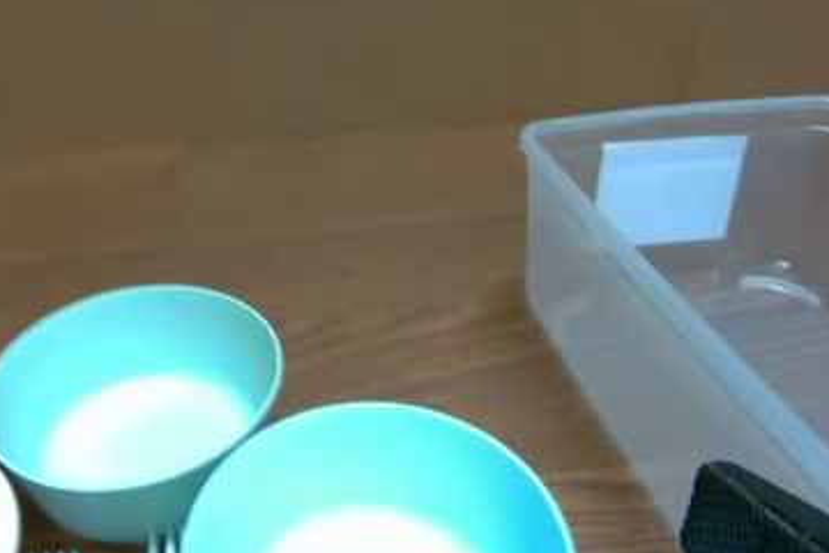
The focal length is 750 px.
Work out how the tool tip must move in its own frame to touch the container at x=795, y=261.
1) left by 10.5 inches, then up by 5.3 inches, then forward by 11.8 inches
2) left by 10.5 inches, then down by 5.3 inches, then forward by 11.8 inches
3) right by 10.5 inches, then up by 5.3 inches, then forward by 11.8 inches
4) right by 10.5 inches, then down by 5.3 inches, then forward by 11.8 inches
4
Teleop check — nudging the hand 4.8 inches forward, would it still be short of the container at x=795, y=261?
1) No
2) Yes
2
